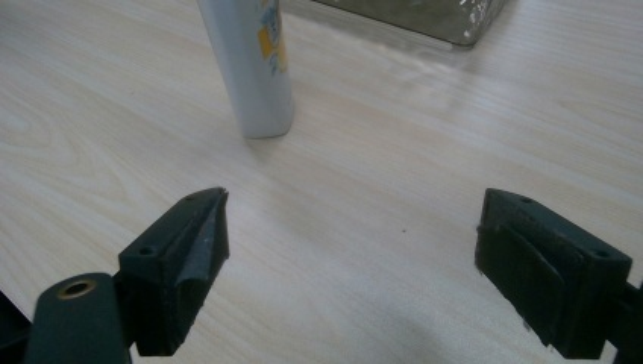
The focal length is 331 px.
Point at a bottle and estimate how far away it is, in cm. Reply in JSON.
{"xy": [249, 64], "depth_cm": 15.2}
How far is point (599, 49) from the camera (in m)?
0.235
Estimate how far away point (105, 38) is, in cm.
27.2
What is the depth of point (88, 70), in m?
0.247
